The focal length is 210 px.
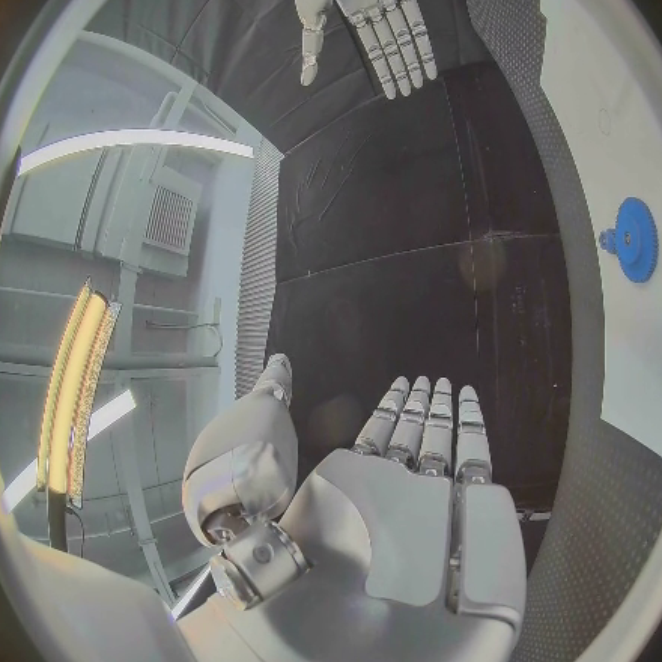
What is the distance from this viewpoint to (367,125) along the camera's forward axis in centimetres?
84.0

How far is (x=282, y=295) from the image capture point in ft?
3.520

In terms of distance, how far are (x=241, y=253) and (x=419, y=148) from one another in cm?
127.5

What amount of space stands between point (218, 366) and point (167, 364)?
545 mm

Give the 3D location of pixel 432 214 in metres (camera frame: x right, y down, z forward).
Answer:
(0.373, -0.351, 0.656)

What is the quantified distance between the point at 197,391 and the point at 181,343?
45.8 centimetres

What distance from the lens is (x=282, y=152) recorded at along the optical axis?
3.973ft

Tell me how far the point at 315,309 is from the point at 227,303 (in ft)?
2.959

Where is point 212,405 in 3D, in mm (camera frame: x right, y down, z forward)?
(-986, 487, 1502)

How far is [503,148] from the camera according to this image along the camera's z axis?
1.561 feet

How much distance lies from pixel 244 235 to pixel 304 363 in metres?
0.973

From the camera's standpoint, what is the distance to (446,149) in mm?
614

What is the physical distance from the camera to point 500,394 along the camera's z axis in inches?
18.37

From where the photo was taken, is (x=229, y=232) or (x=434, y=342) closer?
(x=434, y=342)

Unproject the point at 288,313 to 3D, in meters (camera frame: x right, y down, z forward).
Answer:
(-0.221, -0.072, 1.038)

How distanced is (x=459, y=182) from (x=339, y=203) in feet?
1.768

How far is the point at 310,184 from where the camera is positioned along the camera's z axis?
1026mm

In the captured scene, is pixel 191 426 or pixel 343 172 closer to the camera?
pixel 343 172

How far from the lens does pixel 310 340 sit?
3.096ft

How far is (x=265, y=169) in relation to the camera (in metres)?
1.311

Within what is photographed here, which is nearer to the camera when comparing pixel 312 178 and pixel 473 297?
pixel 473 297

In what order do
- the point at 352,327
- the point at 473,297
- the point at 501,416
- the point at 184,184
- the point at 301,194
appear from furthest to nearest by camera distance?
the point at 184,184 → the point at 301,194 → the point at 352,327 → the point at 473,297 → the point at 501,416

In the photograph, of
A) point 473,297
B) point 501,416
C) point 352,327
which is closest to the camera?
point 501,416
